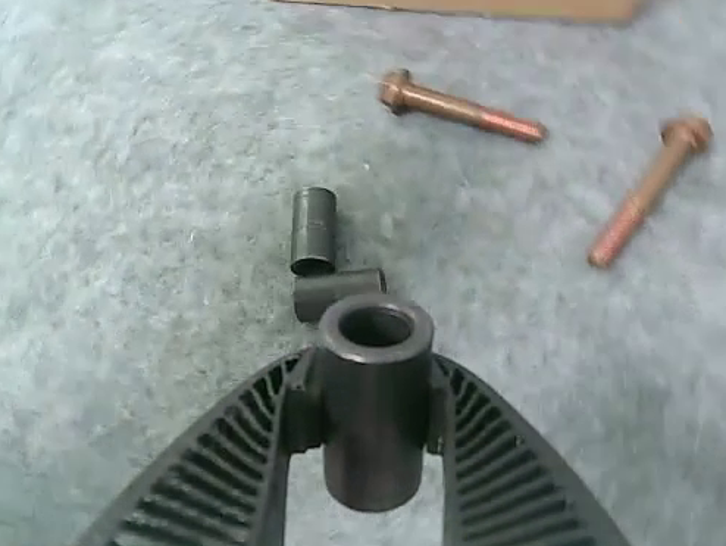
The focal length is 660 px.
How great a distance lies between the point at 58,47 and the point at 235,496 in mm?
348

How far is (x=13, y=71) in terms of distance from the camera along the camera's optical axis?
365mm

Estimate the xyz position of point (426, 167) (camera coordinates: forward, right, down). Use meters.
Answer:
(0.290, 0.028, -0.047)

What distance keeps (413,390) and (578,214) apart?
0.178 meters

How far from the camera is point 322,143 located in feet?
1.004

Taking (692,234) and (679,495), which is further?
(692,234)

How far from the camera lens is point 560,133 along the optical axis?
28.5 cm

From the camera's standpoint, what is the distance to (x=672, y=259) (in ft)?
0.820

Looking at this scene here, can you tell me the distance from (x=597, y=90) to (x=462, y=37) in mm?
72

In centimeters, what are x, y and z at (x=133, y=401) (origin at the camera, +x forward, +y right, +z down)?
(26.3, -8.8, 4.9)

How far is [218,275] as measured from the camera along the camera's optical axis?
0.928ft

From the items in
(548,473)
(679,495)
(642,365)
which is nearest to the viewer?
(548,473)

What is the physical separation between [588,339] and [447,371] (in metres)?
0.138

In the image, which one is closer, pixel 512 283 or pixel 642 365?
pixel 642 365

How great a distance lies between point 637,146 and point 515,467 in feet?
0.716

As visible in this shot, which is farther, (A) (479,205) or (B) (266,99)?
(B) (266,99)

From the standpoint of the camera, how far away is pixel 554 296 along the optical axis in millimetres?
252

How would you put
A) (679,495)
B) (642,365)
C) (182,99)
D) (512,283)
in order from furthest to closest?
(182,99) > (512,283) > (642,365) > (679,495)

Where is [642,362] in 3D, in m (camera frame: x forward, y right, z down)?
(0.235, 0.101, 0.033)

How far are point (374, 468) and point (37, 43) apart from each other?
0.347 m

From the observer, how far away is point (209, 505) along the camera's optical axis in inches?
3.49

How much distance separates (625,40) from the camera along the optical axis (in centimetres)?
30.2

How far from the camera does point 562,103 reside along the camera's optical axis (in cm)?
29.2
